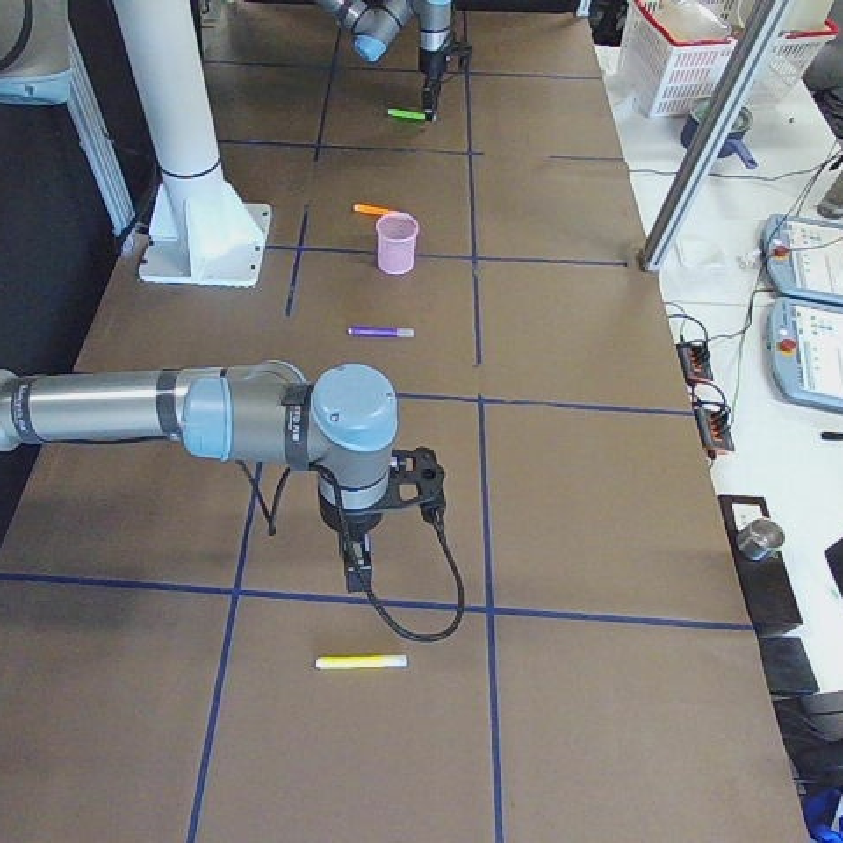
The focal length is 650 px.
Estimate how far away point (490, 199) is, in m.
1.582
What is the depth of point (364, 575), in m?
0.719
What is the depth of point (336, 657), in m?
0.955
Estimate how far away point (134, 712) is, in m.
0.921
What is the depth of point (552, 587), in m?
1.028
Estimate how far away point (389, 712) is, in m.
0.925
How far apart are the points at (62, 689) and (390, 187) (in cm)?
128.2
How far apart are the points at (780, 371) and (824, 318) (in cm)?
21.2
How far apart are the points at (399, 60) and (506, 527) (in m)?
1.539
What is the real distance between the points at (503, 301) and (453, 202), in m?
0.338
